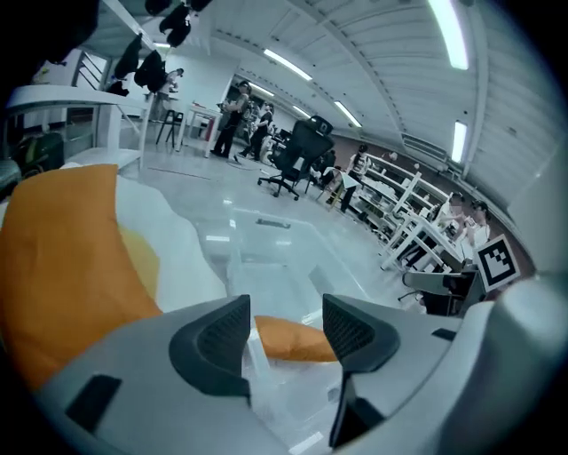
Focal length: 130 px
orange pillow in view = YES.
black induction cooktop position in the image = Not in the image.
